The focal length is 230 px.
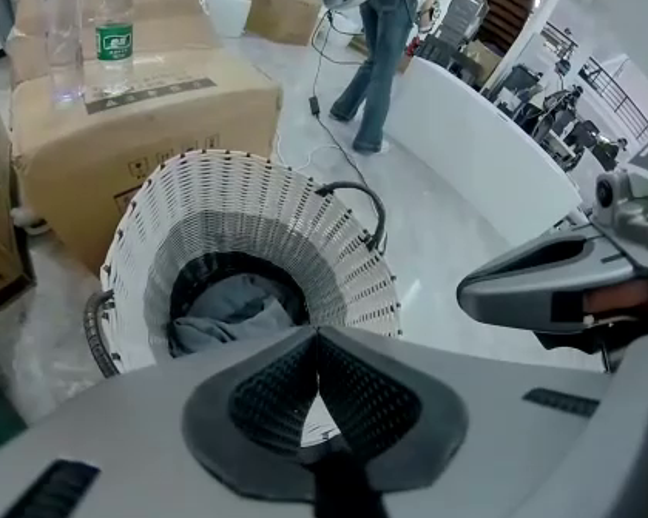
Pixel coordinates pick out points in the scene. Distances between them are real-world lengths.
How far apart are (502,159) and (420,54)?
2.83 meters

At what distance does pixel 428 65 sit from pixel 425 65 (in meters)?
0.02

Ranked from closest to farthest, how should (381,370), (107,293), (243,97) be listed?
(381,370) < (107,293) < (243,97)

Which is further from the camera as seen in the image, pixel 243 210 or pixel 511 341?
pixel 511 341

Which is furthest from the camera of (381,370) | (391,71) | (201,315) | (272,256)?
(391,71)

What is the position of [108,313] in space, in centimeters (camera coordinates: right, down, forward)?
(-20.9, 6.4, 18.1)

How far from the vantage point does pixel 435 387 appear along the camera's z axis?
0.06 meters

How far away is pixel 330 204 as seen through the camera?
1.261 ft

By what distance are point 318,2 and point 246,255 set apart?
3.10 meters

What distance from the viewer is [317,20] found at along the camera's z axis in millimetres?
1892

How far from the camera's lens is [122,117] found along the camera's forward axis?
238mm

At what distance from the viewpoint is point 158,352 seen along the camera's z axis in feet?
1.01

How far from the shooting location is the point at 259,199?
422 mm

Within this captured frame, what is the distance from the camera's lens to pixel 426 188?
4.240 feet

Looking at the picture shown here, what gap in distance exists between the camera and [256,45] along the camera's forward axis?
168.1 centimetres

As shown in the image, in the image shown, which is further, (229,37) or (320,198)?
(229,37)

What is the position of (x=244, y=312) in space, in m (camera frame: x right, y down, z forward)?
(-0.177, 0.124, 0.513)

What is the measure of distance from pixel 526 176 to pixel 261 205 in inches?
60.77

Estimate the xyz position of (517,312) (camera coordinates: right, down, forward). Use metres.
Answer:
(0.105, 0.033, 0.109)

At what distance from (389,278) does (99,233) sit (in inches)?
21.35

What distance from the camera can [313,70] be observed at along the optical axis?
67.32 inches

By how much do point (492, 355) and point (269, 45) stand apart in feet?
10.25

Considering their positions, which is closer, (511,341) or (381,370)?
(381,370)
